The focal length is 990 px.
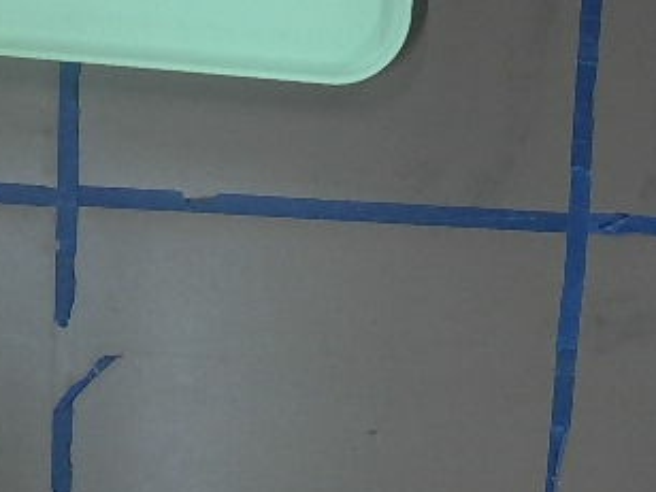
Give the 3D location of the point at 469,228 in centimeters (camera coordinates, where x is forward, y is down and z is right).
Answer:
(46.8, -0.8, 6.8)

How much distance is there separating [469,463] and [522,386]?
0.046m

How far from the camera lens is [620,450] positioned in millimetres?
472

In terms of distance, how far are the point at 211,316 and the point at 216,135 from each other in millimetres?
86

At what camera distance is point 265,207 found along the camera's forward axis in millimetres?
477

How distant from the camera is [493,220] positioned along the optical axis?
467 mm

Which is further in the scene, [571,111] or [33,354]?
[33,354]

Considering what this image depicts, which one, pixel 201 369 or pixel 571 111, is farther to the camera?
pixel 201 369

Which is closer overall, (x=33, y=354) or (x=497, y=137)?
(x=497, y=137)

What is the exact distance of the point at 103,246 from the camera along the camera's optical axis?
487 millimetres

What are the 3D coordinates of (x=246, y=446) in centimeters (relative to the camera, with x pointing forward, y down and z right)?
(48.9, 9.7, -3.9)

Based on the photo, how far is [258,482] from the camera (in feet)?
1.609

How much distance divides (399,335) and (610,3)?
187 mm

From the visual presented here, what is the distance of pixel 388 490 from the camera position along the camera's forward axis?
48.5cm

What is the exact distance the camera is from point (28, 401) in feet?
1.632

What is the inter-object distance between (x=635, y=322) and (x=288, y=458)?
0.594 feet

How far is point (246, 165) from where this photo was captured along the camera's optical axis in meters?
0.476

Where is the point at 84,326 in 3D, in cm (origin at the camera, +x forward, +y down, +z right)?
(49.1, 3.9, -11.6)

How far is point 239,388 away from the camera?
487 millimetres

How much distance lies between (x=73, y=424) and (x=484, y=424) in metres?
0.199

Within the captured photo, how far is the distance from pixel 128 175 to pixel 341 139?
0.335 ft
